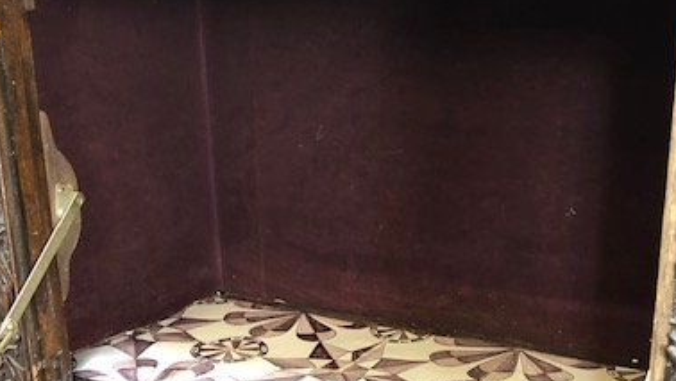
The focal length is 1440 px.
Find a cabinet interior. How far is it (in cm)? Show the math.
Location: (374, 156)
Edges: (52, 124), (664, 183)
Size in the image = √((664 - 52)² + (183 - 124)²) = 615 px
Physical size ≈ 67.0 cm
Distance from the camera = focal length · physical size / size in the image = 1440 · 67.0 / 615 = 156.9 cm
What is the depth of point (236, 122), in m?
1.70
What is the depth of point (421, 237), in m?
1.61
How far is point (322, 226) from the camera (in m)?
1.68
